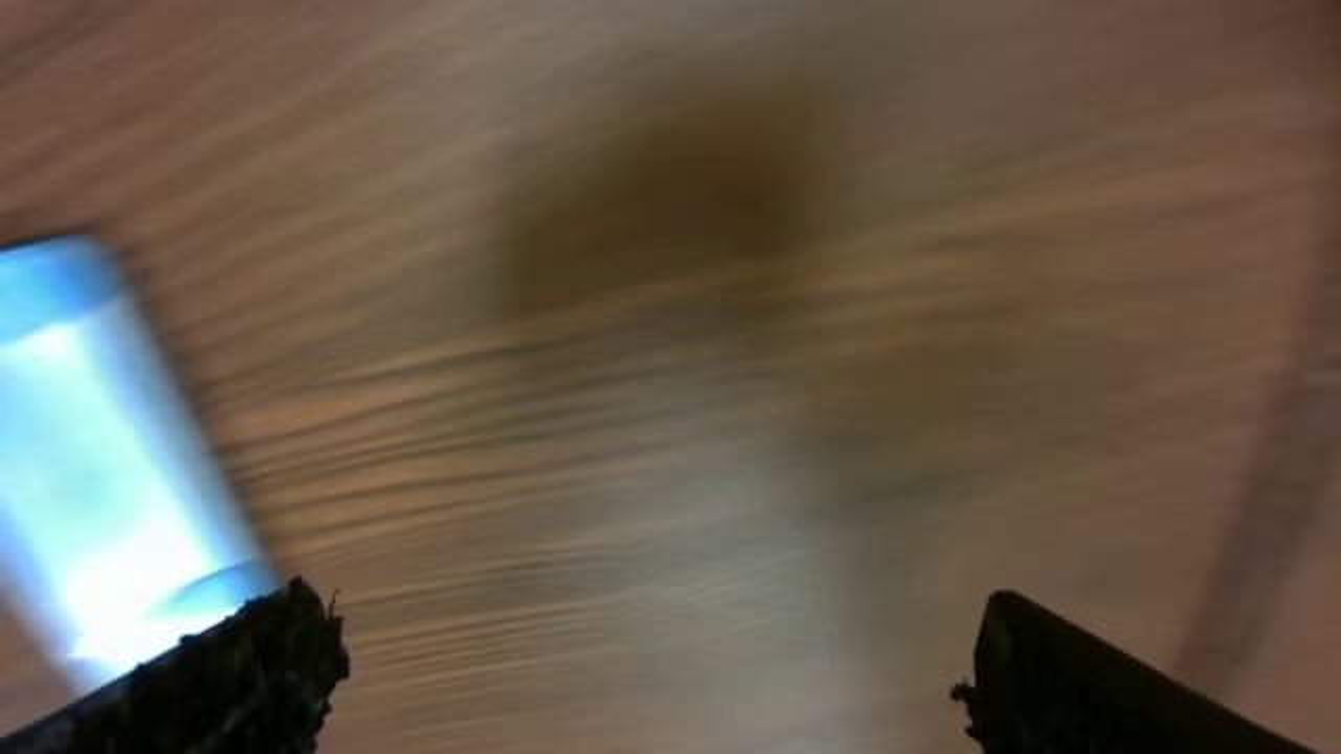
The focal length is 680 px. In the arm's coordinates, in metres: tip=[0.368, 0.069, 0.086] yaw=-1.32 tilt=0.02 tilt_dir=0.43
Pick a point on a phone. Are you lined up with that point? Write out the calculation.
Phone: at (133, 562)
Where the gripper would land: (667, 364)
Offset right in the picture: about -0.160 m
Offset up in the picture: about -0.063 m
Picture right, in the arm's axes = (cos(yaw), sin(yaw)) = (cos(-1.32), sin(-1.32)) = (0.248, -0.969)
Picture up, in the arm's axes = (-sin(yaw), cos(yaw)) = (0.969, 0.248)
Move = offset right * picture right + offset up * picture up = -0.160 * (0.248, -0.969) + (-0.063) * (0.969, 0.248) = (-0.101, 0.139) m
Target = tip + move = (0.368, 0.069) + (-0.101, 0.139) = (0.267, 0.208) m
Length of the move = sqrt((-0.101)^2 + 0.139^2) = 0.172 m
Lined up (within 0.02 m)? 0.172 >= 0.02, so no
